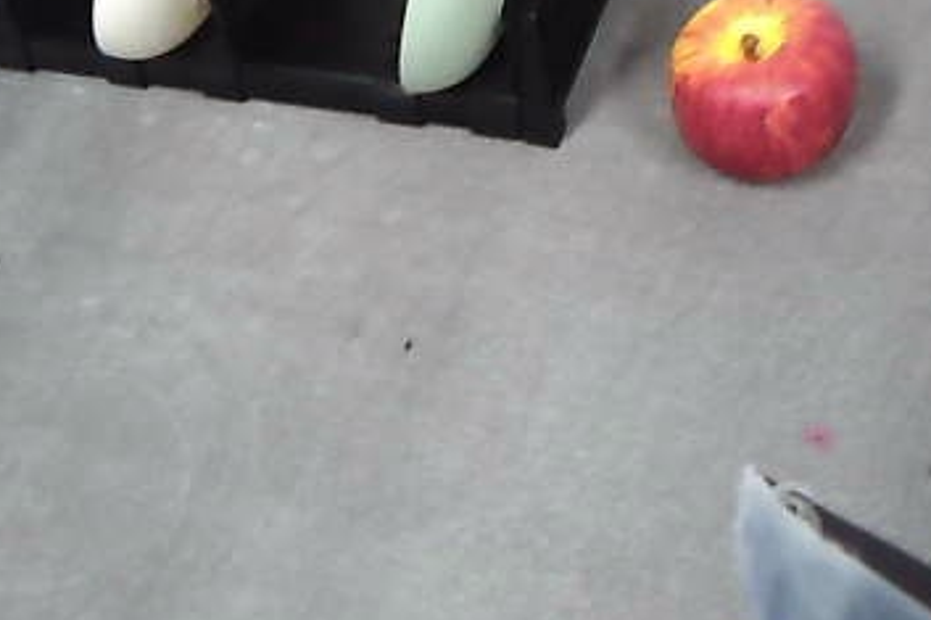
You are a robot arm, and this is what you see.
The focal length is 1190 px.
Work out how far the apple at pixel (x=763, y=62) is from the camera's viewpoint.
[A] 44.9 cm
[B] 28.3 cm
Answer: A
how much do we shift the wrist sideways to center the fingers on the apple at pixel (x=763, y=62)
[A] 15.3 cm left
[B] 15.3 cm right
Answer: B
